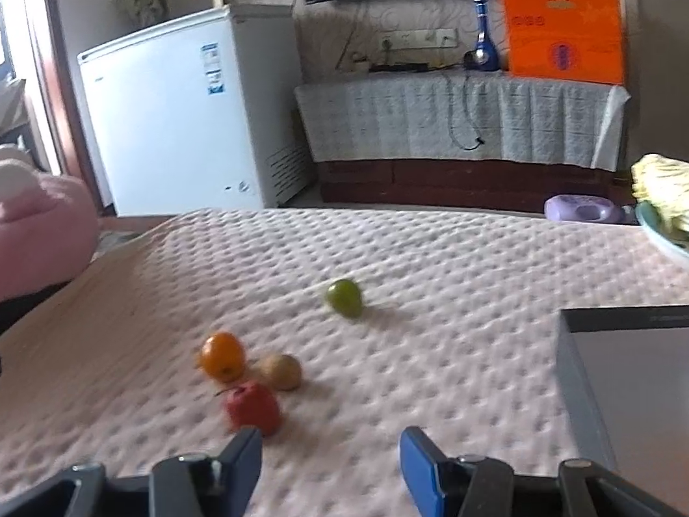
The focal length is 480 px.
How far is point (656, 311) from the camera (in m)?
0.243
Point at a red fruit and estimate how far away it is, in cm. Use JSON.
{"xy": [252, 408], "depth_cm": 25.8}
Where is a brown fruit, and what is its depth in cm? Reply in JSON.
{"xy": [279, 371], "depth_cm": 29.1}
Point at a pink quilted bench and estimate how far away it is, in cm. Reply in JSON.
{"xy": [388, 258], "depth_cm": 43.4}
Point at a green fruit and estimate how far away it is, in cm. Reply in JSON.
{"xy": [344, 298], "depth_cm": 35.4}
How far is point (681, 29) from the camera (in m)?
1.284
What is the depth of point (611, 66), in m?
1.235
